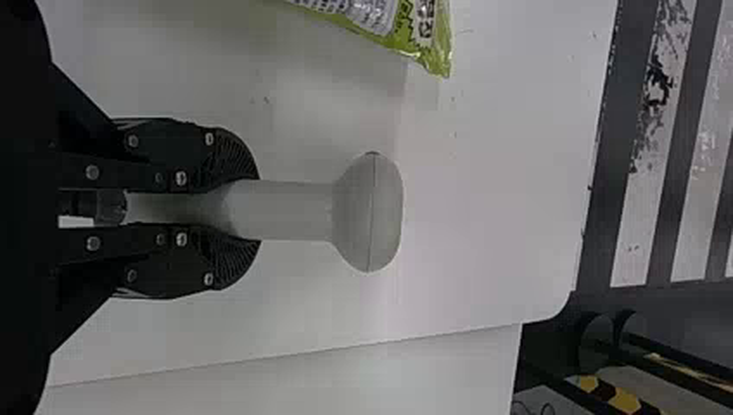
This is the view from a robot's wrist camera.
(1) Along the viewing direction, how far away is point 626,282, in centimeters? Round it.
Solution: approximately 209 centimeters
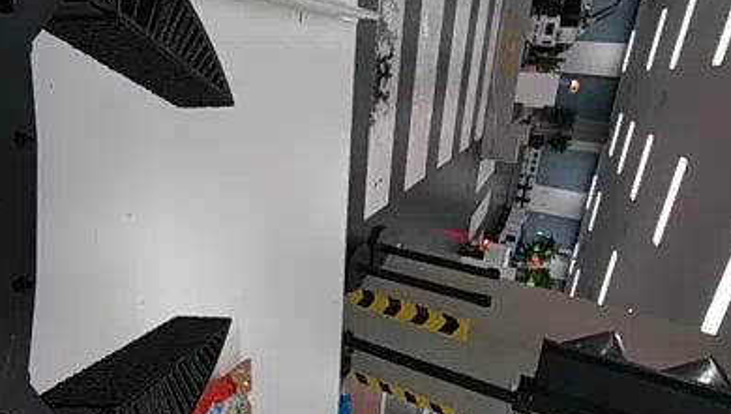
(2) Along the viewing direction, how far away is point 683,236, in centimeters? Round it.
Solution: approximately 465 centimeters
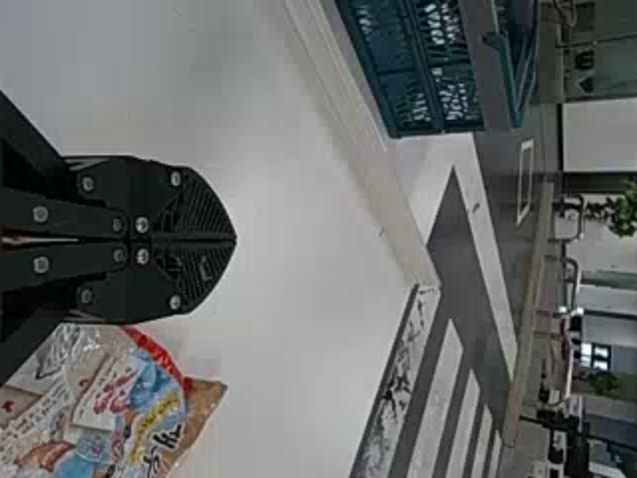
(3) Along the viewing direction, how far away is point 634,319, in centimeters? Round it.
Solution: approximately 1185 centimeters
